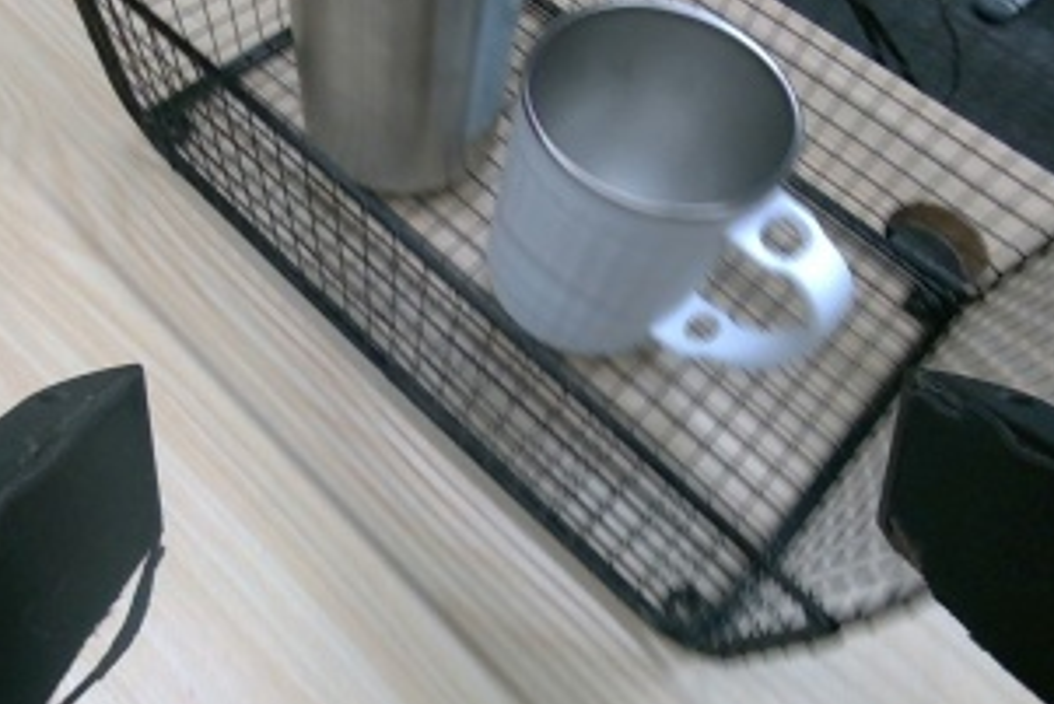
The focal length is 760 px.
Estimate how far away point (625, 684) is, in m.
0.26
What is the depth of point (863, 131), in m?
0.38
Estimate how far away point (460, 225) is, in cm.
33.5
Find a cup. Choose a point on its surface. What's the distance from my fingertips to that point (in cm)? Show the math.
Where the fingertips would meet: at (510, 383), depth ≈ 11.2 cm
Cup: at (656, 145), depth ≈ 25.7 cm
Forward = object depth - fingertip depth = 25.7 - 11.2 = 14.5 cm
Right of the fingertips ≈ 6.1 cm
Down from the fingertips ≈ -7.2 cm
Total distance = sqrt(forward^2 + right^2 + down^2) = sqrt(14.5^2 + 6.1^2 + (-7.2)^2) = 17.3 cm
